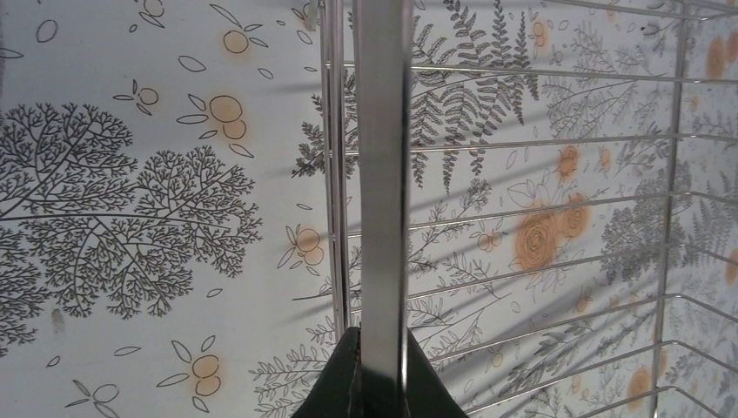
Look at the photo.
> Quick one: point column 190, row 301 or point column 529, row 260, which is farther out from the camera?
Point column 529, row 260.
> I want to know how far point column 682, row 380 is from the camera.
About 388 mm.
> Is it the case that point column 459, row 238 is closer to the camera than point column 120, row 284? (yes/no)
No.
